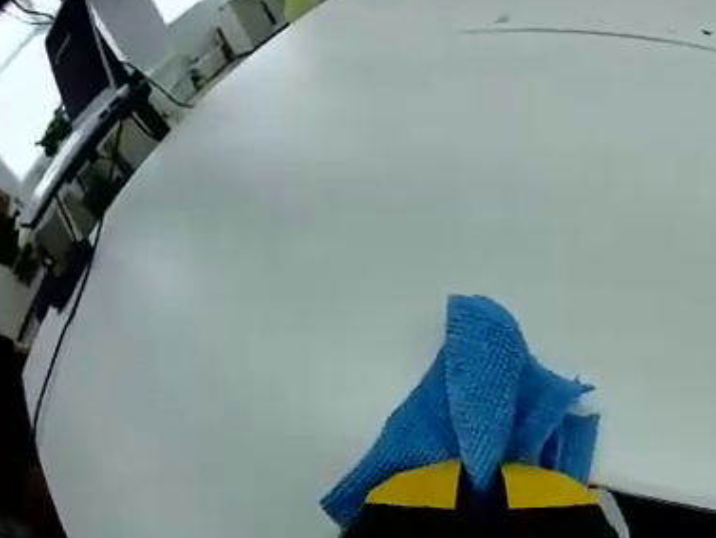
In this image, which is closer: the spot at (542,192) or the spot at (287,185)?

The spot at (542,192).

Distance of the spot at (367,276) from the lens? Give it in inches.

8.1 inches.

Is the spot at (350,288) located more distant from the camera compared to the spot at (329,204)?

No.

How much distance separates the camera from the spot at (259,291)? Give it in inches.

9.3 inches.

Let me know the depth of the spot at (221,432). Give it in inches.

7.5 inches.

